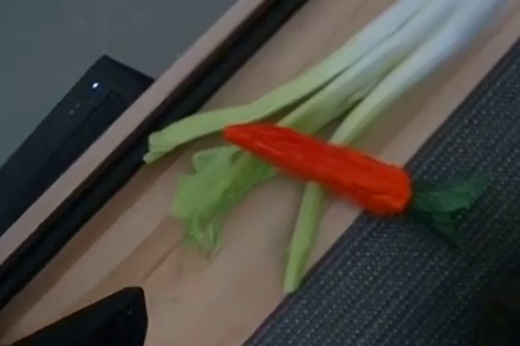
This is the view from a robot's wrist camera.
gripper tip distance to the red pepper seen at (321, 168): 238 millimetres.
